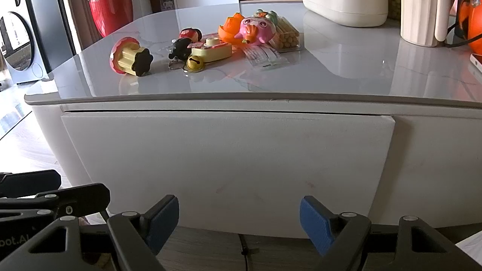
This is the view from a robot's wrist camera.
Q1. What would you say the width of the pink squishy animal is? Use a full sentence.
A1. The pink squishy animal measures 53 mm across.

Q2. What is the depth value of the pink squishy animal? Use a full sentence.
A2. The depth at the pink squishy animal is 384 mm.

